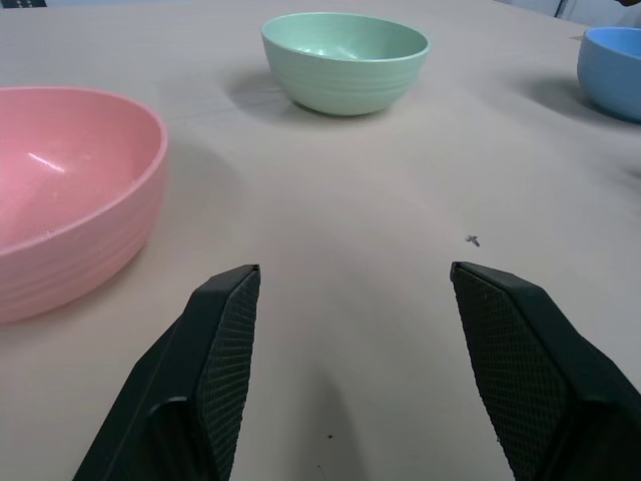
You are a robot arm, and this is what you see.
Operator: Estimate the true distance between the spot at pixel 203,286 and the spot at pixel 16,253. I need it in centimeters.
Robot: 8.3 cm
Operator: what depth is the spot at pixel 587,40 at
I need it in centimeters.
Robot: 35.0 cm
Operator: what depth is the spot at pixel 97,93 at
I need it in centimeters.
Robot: 21.6 cm
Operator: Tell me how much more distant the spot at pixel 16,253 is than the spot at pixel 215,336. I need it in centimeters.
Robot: 5.6 cm
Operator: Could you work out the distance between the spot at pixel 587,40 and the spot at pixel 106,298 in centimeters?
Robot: 43.2 cm
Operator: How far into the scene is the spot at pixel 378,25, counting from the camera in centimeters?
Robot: 36.1 cm
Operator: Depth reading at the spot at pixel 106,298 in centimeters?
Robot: 18.3 cm
